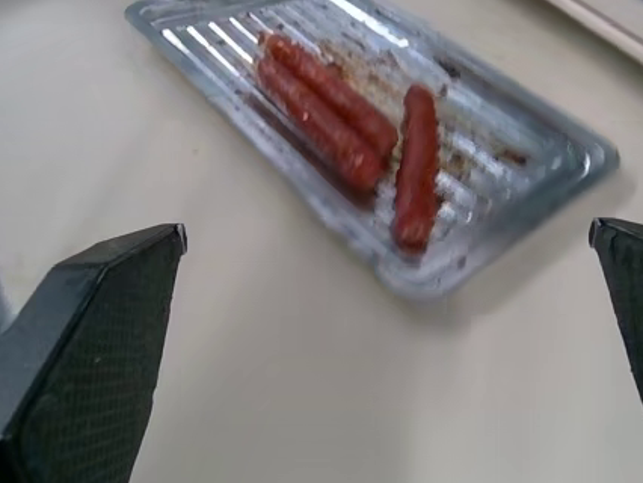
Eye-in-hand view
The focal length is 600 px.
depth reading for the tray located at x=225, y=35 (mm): 323
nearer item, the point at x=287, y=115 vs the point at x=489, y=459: point at x=489, y=459
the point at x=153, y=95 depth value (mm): 298
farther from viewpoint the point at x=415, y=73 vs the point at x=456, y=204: point at x=415, y=73
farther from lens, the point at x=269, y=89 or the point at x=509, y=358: point at x=269, y=89
